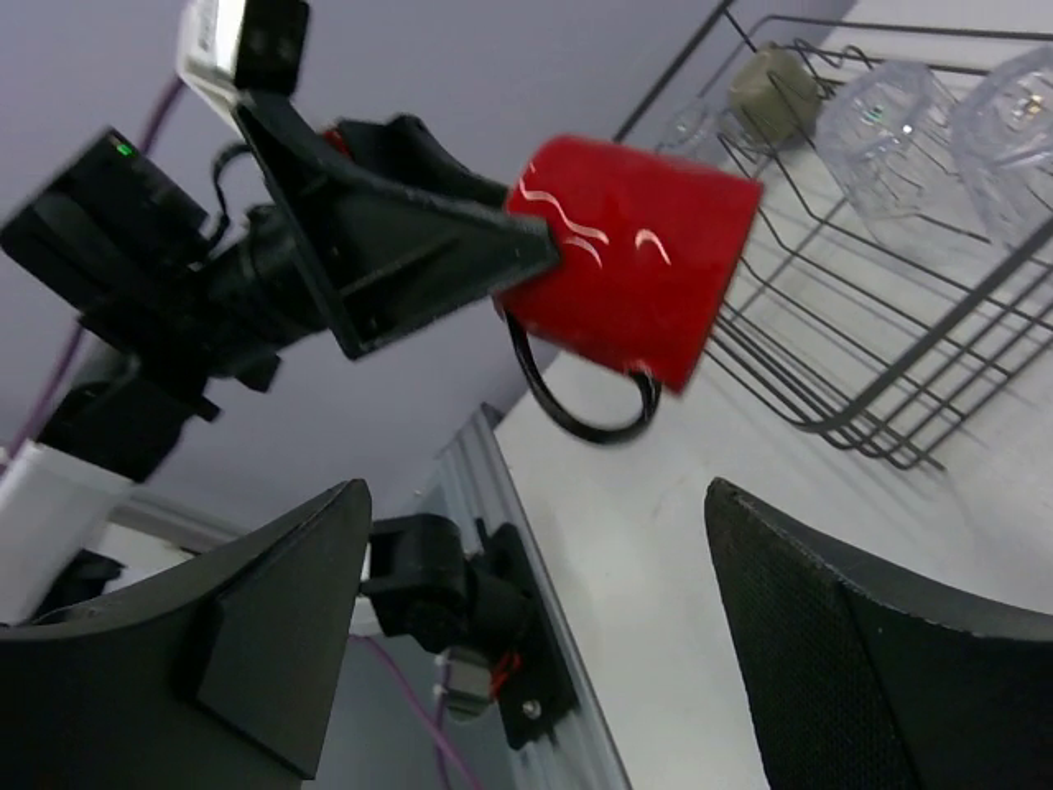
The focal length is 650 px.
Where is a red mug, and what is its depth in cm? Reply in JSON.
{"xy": [649, 226], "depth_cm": 22.1}
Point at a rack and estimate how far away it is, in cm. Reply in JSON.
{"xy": [876, 346], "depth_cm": 42.4}
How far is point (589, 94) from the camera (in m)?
0.62
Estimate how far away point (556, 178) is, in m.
0.23
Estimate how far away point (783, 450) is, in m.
0.44
